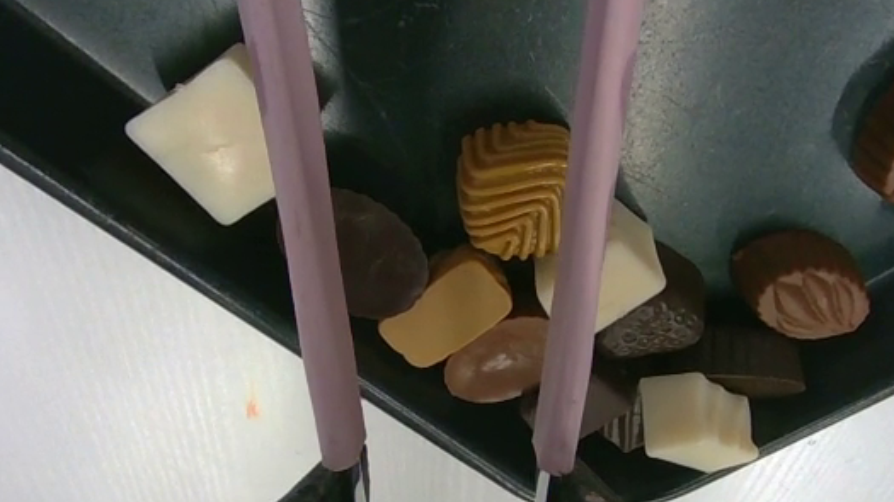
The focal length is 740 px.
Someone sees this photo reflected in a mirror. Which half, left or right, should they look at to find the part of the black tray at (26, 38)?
Right.

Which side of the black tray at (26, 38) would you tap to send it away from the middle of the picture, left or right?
Right.

